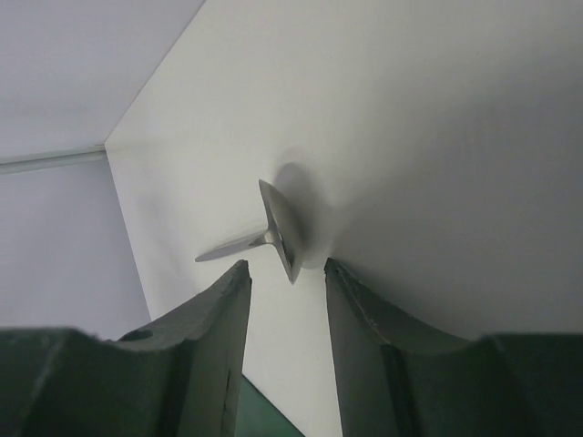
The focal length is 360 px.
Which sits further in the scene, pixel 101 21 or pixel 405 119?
pixel 101 21

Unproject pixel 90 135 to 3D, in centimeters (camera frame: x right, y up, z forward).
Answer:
(-33.3, 14.5, 58.1)

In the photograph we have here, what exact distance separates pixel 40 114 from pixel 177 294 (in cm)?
25.6

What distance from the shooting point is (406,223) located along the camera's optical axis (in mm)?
113

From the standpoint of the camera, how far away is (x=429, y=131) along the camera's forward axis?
0.10m

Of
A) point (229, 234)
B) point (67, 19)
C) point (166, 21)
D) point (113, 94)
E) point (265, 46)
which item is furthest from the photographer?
point (113, 94)

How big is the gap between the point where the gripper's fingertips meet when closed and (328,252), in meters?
0.02

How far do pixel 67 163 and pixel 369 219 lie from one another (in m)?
0.79

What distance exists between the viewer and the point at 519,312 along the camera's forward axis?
3.52 inches

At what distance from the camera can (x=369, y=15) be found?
0.344ft

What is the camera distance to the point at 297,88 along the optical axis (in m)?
0.14

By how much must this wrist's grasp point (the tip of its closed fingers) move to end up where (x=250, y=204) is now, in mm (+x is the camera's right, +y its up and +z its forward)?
(-23, 29, 56)

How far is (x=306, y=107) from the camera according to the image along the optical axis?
0.14m

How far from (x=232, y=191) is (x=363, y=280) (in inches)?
4.50

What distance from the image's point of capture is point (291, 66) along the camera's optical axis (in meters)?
0.14

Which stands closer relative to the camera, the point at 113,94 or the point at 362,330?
the point at 362,330

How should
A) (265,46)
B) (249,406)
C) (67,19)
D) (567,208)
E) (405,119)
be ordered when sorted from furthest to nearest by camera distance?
(249,406)
(67,19)
(265,46)
(405,119)
(567,208)

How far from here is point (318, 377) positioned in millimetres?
190

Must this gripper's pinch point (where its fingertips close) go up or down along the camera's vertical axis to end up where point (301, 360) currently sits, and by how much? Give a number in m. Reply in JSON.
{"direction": "down", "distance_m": 0.060}

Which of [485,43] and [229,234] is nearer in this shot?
[485,43]

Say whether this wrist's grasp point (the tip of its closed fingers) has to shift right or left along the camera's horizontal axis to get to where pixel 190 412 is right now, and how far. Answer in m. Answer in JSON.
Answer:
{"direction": "left", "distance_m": 0.017}

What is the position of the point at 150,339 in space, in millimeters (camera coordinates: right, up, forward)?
(-27, -22, 68)

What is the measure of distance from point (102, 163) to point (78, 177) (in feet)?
0.19

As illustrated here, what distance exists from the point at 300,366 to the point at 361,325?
0.457 ft

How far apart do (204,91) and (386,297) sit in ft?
0.55

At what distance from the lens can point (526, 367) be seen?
32mm

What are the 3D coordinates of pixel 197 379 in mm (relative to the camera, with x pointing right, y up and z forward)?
(-18, -29, 66)
